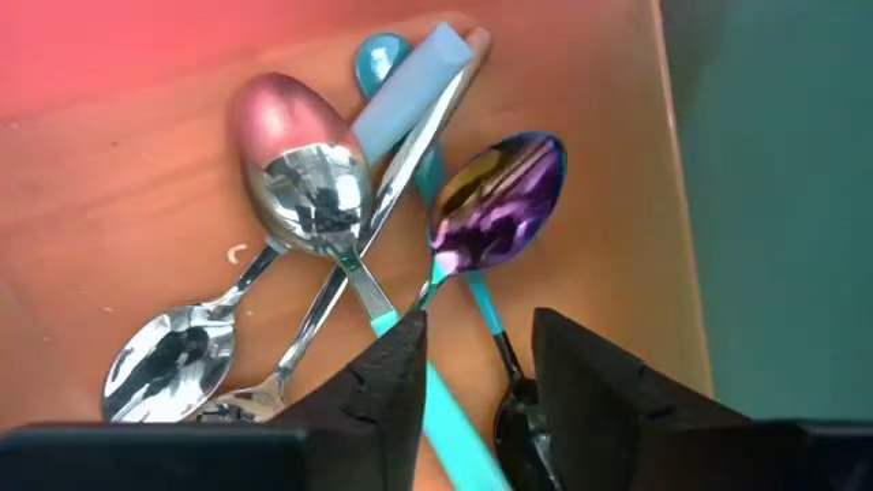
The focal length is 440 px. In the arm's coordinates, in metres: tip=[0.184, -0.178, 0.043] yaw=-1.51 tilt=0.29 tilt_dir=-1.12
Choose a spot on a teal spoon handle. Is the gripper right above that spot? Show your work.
Teal spoon handle: pixel (444, 411)
Where the gripper would land: (425, 265)
Gap right in the picture: about 0.004 m
Gap up in the picture: about -0.056 m
Picture right, in the arm's axes = (cos(yaw), sin(yaw)) = (cos(-1.51), sin(-1.51)) = (0.061, -0.998)
Picture up, in the arm's axes = (-sin(yaw), cos(yaw)) = (0.998, 0.061)
Move = gap right * picture right + gap up * picture up = 0.004 * (0.061, -0.998) + (-0.056) * (0.998, 0.061) = (-0.056, -0.007) m
Target = tip + move = (0.184, -0.178) + (-0.056, -0.007) = (0.128, -0.185) m
Distance to move = sqrt((-0.056)^2 + (-0.007)^2) = 0.056 m
Lined up (within 0.02 m)? 0.056 >= 0.02, so no
